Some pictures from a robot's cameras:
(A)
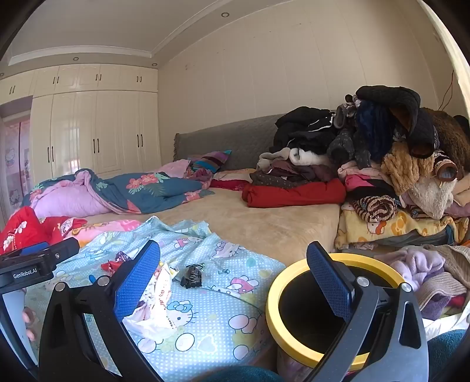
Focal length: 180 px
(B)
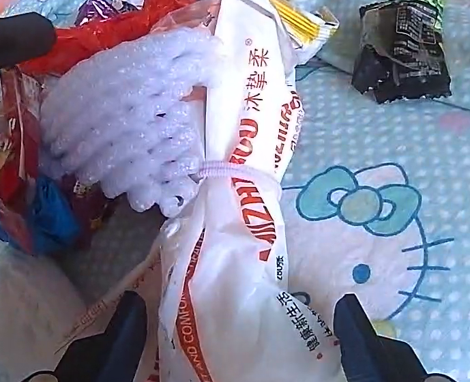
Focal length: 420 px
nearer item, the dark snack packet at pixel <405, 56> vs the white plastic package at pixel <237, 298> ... The white plastic package.
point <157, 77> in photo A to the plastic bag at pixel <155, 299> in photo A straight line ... 3734 millimeters.
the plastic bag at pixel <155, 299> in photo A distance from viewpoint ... 235 millimeters.
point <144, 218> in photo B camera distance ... 183 millimeters.
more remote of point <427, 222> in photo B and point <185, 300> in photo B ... Point <427, 222> in photo B.
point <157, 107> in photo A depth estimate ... 2900 millimeters.
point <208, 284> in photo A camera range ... 328 millimeters.
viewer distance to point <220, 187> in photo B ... 120 millimeters.
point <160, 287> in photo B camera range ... 119 millimeters.
